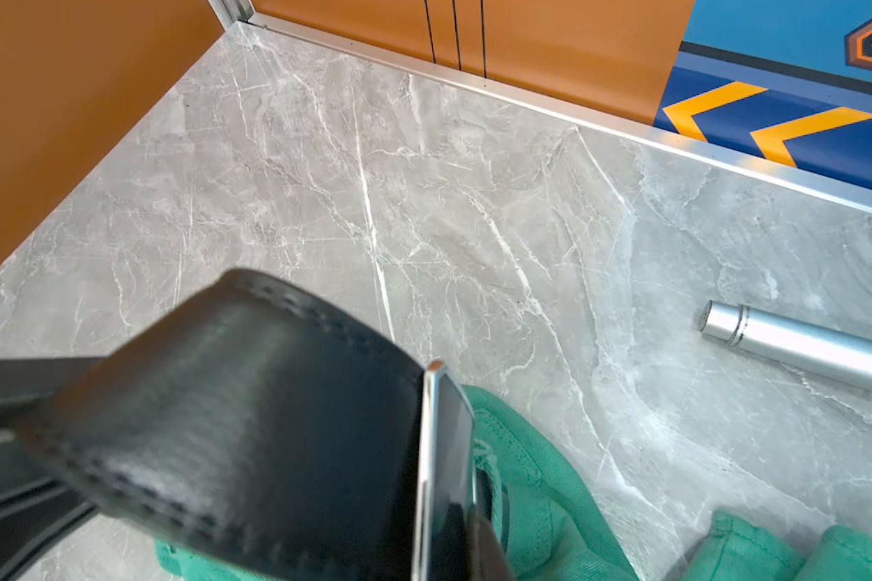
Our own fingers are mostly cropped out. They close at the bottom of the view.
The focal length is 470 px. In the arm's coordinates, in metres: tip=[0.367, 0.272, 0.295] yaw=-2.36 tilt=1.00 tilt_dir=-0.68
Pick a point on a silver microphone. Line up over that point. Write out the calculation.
Silver microphone: at (824, 353)
Going straight down, the gripper lands at: (430, 545)
Gap right in the image ≈ 0.247 m
Gap up in the image ≈ 0.125 m
Image right, in the arm's axes = (cos(yaw), sin(yaw)) = (cos(-2.36), sin(-2.36)) = (-0.710, -0.704)
Image up, in the arm's axes = (-sin(yaw), cos(yaw)) = (0.704, -0.710)
Move = gap right × image right + gap up × image up = 0.247 × (-0.710, -0.704) + 0.125 × (0.704, -0.710) = (-0.087, -0.263) m
New position = tip + move = (0.367, 0.272) + (-0.087, -0.263) = (0.280, 0.009) m
Length of the move = √((-0.087)² + (-0.263)²) = 0.277 m
Lined up to begin with (within 0.02 m)? 0.277 ≥ 0.02, so no
